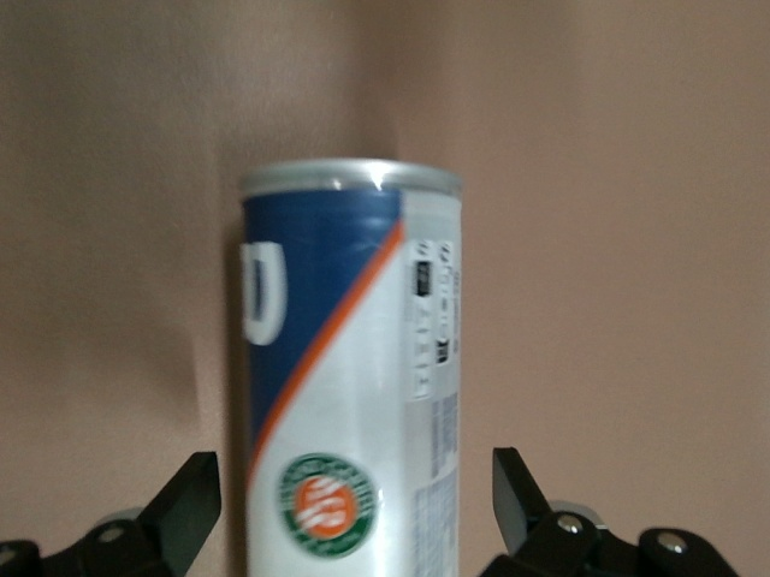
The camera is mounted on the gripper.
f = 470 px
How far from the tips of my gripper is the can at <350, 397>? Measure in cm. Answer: roughly 4 cm
